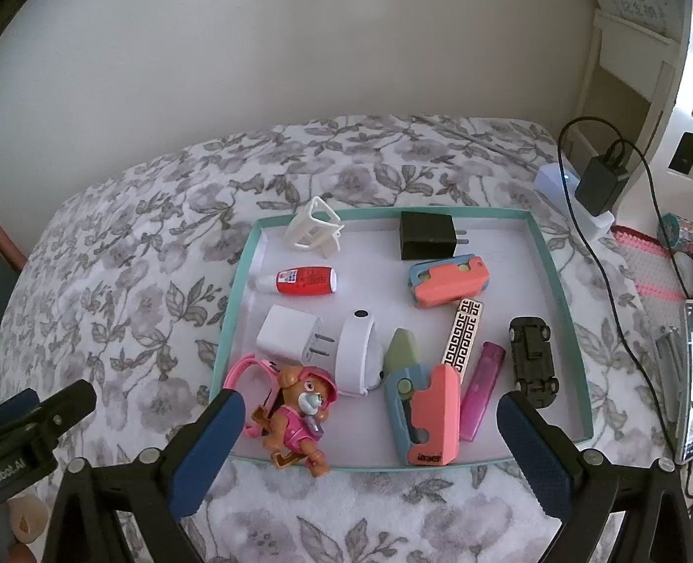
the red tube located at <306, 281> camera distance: 27 cm
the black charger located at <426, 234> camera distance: 27 cm
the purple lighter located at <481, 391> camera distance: 20 cm
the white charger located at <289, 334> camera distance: 23 cm
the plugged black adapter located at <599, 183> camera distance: 23 cm
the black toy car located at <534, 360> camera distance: 19 cm
